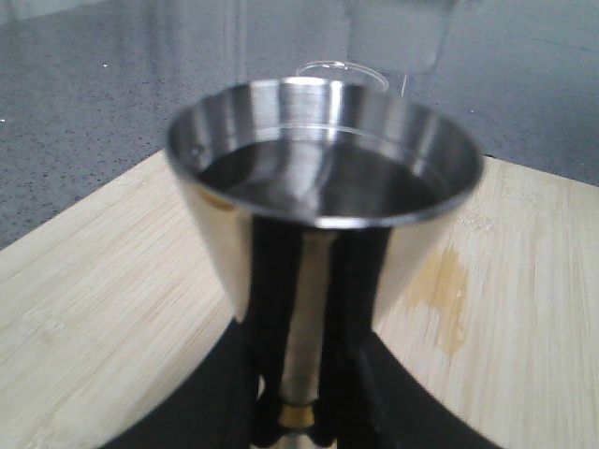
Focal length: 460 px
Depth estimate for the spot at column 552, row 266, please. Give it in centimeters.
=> 23.5 centimeters or so.
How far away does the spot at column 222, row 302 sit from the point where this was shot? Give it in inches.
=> Close to 7.6 inches.
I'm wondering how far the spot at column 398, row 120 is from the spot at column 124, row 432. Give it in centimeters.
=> Somewhere around 7.6 centimeters.
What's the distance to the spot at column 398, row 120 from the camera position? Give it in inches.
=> Looks like 3.9 inches.
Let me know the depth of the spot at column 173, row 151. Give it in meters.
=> The camera is 0.076 meters from the spot at column 173, row 151.
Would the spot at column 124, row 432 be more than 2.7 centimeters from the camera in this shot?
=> yes
